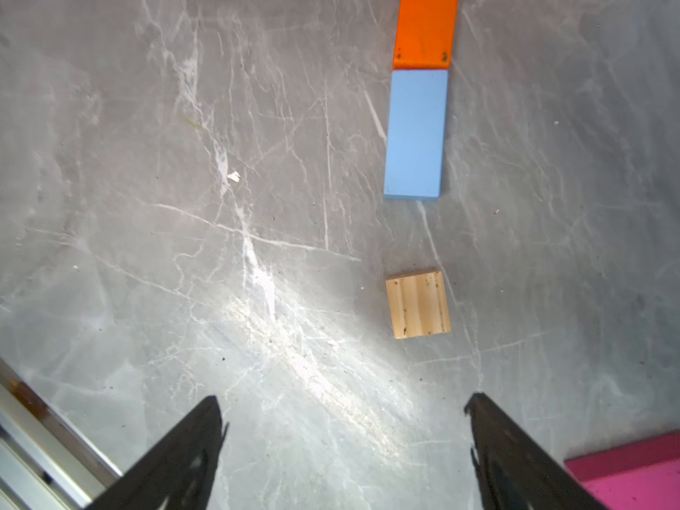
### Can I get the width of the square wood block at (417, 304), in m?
0.029 m

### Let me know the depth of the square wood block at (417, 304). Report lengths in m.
0.149 m

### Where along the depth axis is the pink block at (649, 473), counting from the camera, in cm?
13.9 cm

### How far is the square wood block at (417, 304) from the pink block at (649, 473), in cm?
13.4 cm

